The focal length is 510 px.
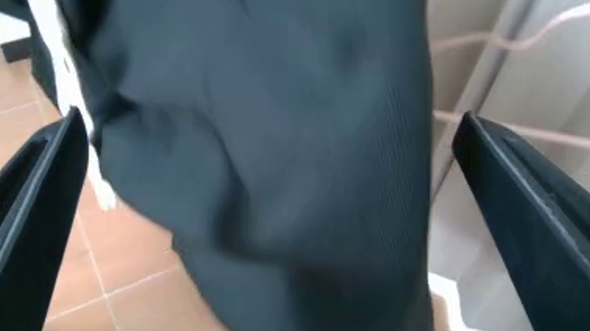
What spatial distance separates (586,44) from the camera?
87.2 centimetres

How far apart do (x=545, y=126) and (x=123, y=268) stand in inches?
42.40

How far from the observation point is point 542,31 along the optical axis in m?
0.91

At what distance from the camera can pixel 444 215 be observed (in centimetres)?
126.1

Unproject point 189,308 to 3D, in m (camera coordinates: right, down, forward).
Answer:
(-0.285, 0.380, 1.309)

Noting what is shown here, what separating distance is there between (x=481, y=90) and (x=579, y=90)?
0.17 metres

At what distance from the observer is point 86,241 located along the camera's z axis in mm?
1395

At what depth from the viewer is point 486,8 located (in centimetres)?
99.9

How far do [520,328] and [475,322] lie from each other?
4.26 inches

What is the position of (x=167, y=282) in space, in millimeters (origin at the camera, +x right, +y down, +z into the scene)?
(-355, 322, 1350)

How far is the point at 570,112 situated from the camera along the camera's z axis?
954mm

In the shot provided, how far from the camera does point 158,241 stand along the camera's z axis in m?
1.42

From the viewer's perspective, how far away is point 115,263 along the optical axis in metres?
1.36

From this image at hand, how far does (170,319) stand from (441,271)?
734 millimetres

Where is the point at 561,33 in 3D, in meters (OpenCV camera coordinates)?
(0.442, -0.223, 0.889)

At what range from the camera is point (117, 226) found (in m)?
1.44
